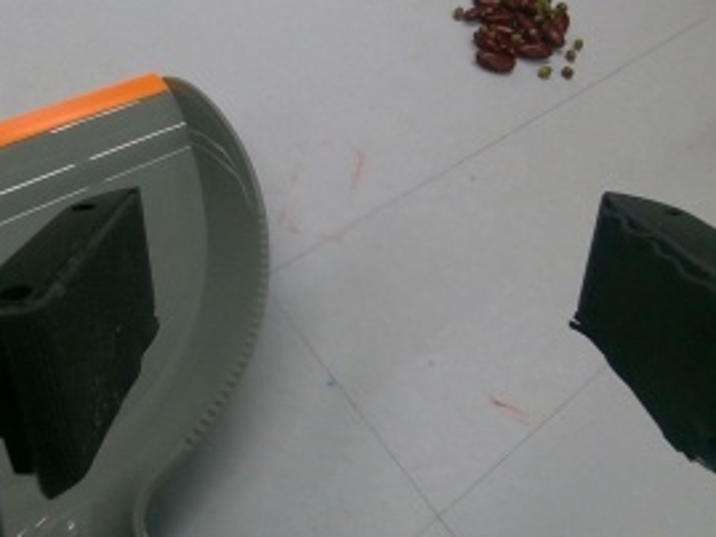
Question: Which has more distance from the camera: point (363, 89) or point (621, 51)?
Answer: point (621, 51)

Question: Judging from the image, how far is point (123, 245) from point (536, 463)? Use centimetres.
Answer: approximately 14.0 cm

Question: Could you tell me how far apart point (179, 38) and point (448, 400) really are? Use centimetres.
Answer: approximately 18.1 cm

